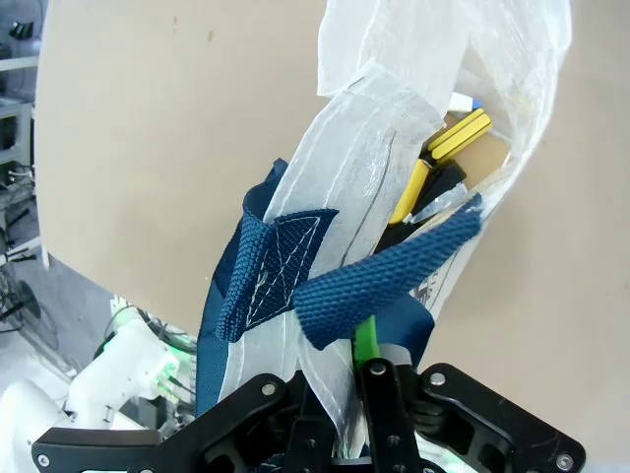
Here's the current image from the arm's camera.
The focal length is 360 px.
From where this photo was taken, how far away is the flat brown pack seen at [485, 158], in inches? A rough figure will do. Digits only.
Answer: 12
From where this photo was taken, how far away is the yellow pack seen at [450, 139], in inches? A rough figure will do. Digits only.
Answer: 12
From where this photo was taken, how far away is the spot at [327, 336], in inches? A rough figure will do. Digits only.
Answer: 4
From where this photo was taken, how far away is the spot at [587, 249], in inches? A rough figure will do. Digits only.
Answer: 12
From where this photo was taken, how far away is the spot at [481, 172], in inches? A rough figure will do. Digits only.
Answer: 12
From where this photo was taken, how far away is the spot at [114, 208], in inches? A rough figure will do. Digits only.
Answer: 18
